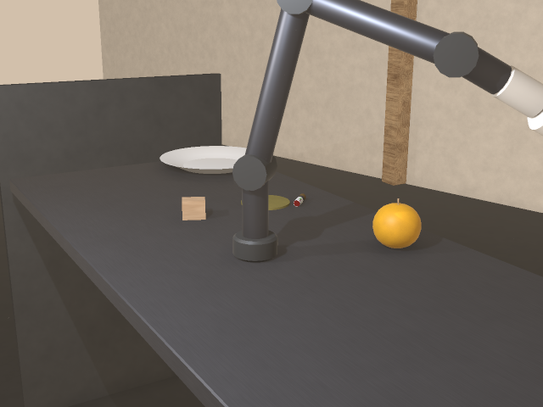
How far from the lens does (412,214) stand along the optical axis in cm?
112.7

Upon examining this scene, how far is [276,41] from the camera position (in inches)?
39.38

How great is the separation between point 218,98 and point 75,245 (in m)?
0.83

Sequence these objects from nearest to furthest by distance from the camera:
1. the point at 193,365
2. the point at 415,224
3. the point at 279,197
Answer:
1. the point at 193,365
2. the point at 415,224
3. the point at 279,197

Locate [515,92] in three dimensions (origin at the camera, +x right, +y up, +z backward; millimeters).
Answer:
(313, 142, -888)

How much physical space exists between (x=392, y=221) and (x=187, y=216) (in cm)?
39.5

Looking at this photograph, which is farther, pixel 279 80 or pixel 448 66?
pixel 279 80

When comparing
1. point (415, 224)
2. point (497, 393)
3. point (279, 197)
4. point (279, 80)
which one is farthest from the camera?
point (279, 197)

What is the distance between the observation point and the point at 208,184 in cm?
155.0

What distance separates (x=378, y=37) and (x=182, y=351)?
0.48m

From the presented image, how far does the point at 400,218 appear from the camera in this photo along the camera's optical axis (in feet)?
3.67

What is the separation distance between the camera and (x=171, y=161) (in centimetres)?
170.8

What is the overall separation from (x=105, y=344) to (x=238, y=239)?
954 mm

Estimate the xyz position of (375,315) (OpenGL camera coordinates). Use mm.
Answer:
(137, -147, -910)

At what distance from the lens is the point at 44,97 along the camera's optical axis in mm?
1647

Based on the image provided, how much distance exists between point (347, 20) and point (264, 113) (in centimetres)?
18.5

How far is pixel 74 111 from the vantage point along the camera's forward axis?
169.2cm

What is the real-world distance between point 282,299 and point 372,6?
41.6cm

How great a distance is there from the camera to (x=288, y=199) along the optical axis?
1420 millimetres

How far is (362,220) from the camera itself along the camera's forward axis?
1.30 m

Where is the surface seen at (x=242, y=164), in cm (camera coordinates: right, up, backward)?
(-4.5, 5.9, -105.3)

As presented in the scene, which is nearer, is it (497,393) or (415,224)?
(497,393)
